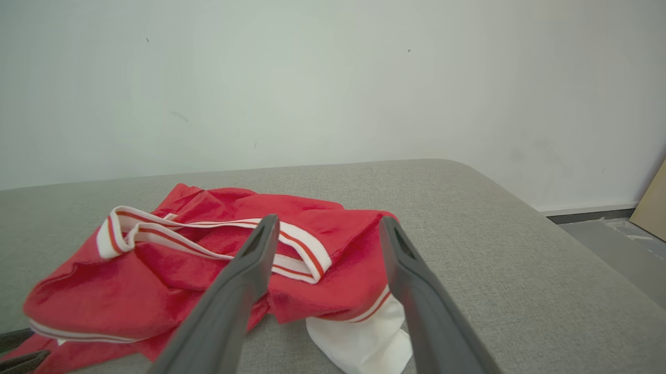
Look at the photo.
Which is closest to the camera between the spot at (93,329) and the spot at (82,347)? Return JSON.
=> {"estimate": "spot at (93,329)"}
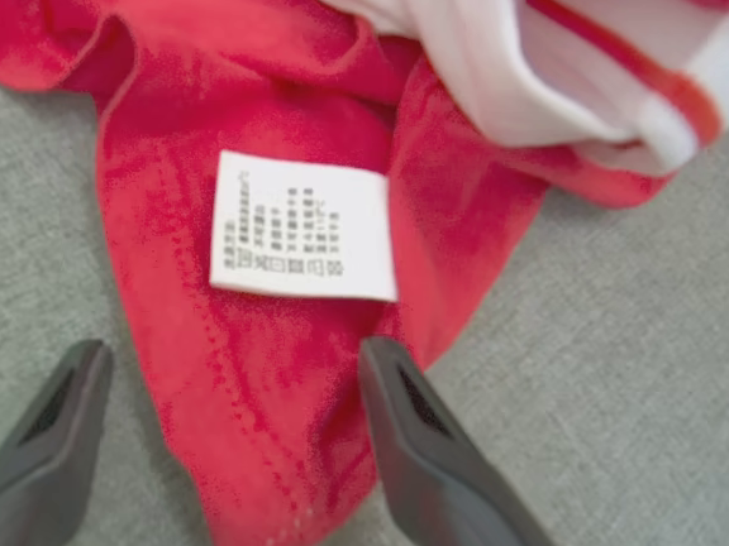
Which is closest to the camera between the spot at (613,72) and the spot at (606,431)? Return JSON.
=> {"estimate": "spot at (613,72)"}
